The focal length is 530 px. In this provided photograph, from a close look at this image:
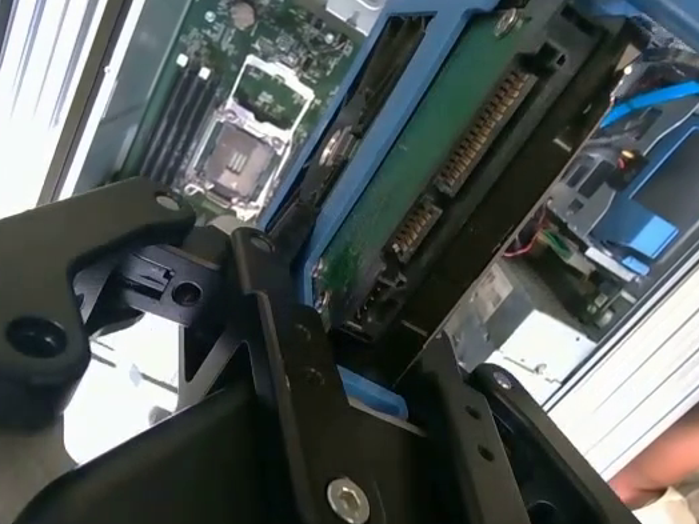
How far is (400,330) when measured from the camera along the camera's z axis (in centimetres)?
11.1

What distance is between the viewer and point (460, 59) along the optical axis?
4.44 inches

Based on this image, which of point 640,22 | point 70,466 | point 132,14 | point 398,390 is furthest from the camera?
point 132,14

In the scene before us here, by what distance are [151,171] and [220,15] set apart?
0.158 m

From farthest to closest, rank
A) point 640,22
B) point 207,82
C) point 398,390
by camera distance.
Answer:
1. point 207,82
2. point 398,390
3. point 640,22

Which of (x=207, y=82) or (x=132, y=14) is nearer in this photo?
(x=132, y=14)

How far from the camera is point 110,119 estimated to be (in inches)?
15.33

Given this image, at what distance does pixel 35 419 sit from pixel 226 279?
49 millimetres

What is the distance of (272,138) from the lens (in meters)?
0.486

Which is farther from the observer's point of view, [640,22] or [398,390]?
[398,390]

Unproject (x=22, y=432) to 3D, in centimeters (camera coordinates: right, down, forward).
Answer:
(-4.1, 2.1, 6.3)

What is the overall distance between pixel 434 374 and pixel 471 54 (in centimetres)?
6.6

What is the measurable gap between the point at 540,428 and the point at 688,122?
37.3 centimetres

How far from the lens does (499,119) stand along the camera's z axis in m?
0.098

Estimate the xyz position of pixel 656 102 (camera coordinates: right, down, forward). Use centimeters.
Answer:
(19.9, -10.4, 35.2)

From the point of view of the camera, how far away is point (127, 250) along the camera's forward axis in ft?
0.309

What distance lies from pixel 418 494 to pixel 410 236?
4.8 centimetres

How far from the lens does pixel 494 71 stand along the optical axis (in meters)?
0.101

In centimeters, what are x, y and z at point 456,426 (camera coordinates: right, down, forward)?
(1.9, 2.9, 9.3)

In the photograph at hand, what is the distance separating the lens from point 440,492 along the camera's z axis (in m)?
0.085

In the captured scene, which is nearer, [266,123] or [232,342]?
[232,342]

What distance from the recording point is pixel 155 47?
1.317 ft

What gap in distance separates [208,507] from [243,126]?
0.449 meters
